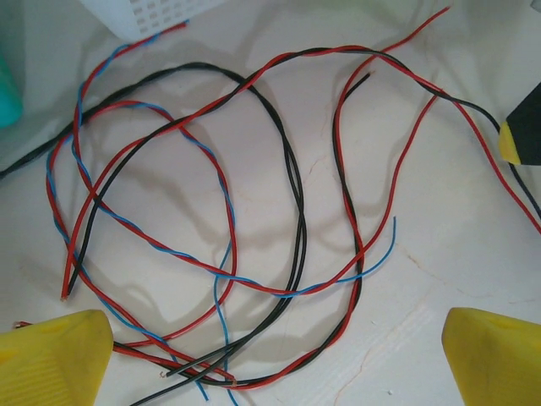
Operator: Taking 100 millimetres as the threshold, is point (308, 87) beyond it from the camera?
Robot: yes
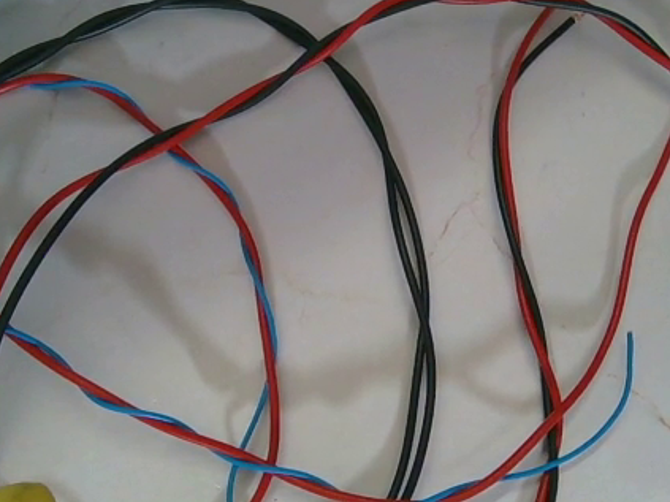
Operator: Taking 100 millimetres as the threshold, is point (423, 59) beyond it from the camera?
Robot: yes
